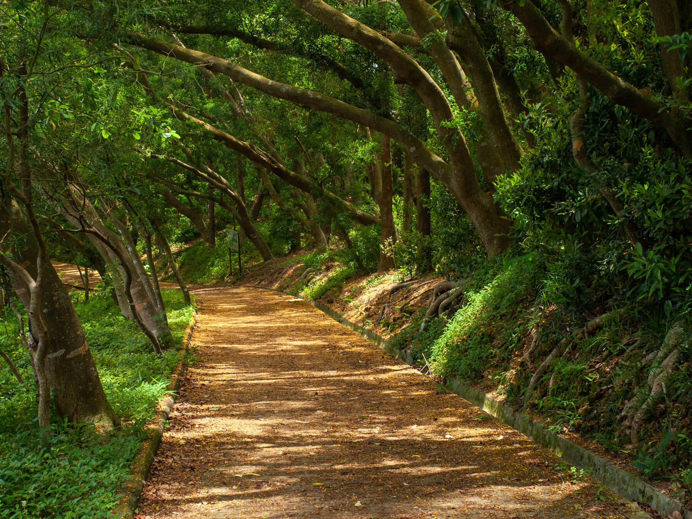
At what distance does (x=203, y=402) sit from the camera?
763 centimetres

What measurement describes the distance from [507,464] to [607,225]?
2867 millimetres

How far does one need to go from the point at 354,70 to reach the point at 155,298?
6.68 metres

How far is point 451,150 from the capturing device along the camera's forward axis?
1016 cm

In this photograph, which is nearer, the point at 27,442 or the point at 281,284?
the point at 27,442

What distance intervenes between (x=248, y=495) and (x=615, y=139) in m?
4.94

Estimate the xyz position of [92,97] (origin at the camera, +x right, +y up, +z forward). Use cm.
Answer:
(-238, 152, 541)

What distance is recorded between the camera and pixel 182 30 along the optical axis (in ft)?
42.9

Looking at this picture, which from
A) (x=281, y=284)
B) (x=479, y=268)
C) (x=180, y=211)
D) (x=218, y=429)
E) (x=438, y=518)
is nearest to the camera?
(x=438, y=518)

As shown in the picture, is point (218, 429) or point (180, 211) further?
point (180, 211)

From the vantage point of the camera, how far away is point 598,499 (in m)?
4.46

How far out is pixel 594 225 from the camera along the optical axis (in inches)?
259

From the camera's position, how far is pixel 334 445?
591 centimetres

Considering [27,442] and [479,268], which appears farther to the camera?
[479,268]

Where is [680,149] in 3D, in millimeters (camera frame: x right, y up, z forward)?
(3123, 1029, 5498)

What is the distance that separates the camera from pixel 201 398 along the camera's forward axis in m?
7.85

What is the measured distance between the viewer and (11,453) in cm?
466

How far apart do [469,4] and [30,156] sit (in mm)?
7156

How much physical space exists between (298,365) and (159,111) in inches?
211

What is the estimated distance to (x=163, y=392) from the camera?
7217 millimetres

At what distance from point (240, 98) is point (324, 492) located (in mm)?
18776

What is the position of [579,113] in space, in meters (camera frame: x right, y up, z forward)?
(2.44, 1.52, 6.12)

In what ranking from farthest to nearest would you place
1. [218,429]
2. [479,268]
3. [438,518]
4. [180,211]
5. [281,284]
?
[180,211] > [281,284] > [479,268] > [218,429] > [438,518]
